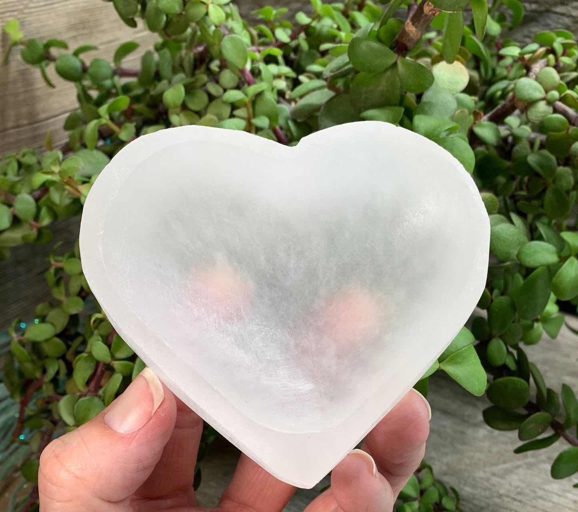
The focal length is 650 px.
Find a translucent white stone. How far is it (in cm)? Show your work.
Location: (285, 277)
Edge pixels: (83, 260), (479, 292)
Size in pixels = √((479 - 83)² + (292 - 260)²) = 397 px
Physical size ≈ 10.3 cm
Depth = focal length · physical size / size in pixels = 650 · 10.3 / 397 = 16.9 cm
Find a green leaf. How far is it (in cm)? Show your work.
Location: (466, 370)
Edge pixels: (453, 353), (484, 392)
Size in pixels = √((484 - 453)² + (392 - 353)²) = 50 px
Physical size ≈ 1.4 cm
Depth = focal length · physical size / size in pixels = 650 · 1.4 / 50 = 18.2 cm
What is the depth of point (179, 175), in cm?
16.8
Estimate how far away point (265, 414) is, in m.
0.166
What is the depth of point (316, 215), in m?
0.175
